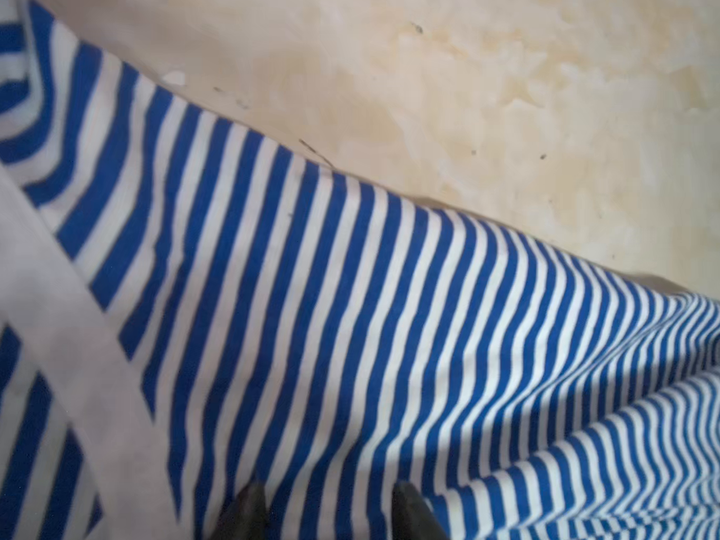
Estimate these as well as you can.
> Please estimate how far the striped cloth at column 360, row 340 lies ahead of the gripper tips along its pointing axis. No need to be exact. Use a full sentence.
The fingertips would draw level with the striped cloth at column 360, row 340 after a forward move of 4 cm.
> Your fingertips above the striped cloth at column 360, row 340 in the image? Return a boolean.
False.
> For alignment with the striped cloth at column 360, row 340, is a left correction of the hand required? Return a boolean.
False
